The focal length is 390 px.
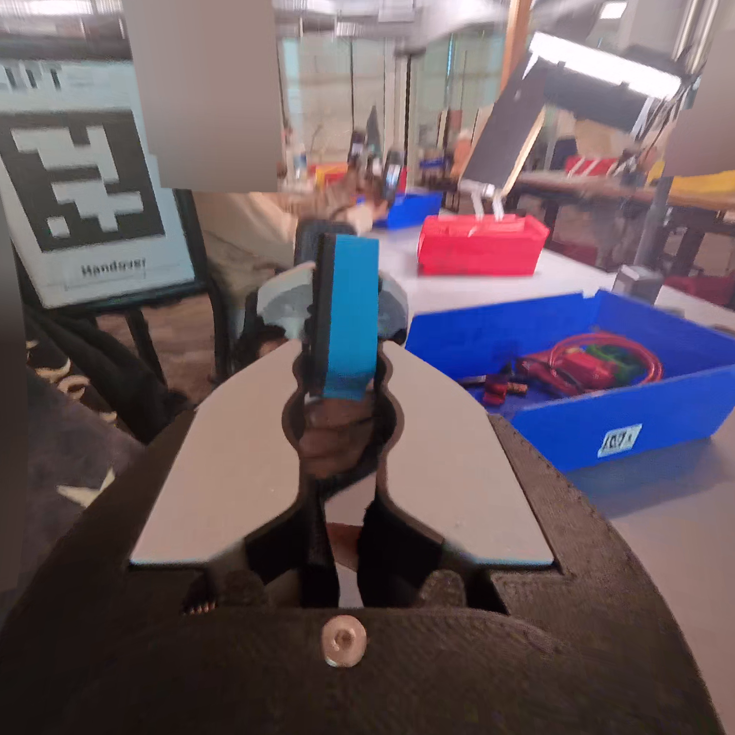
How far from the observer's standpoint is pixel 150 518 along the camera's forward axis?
66mm

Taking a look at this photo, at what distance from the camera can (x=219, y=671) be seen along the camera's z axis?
1.79 inches

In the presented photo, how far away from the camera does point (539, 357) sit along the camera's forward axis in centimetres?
56.2

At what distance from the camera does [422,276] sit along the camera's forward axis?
3.330ft

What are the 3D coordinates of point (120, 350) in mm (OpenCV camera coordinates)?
(-251, -17, 380)

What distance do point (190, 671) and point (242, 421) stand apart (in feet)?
0.166

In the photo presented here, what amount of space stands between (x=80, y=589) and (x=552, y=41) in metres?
1.049

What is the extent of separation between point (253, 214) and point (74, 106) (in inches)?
22.02

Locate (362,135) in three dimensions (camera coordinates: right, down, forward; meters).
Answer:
(-0.026, -0.873, 1.488)

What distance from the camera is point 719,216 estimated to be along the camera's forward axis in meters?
1.953

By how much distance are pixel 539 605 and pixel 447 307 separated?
801 millimetres

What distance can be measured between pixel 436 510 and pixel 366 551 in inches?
10.91

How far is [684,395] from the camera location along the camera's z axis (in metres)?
0.378

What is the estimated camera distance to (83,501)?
0.249m

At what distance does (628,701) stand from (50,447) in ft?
1.050

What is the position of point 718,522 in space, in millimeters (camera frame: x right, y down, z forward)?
(297, 133, 353)

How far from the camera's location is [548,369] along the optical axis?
52.5cm

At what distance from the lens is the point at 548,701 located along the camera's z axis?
1.81 inches
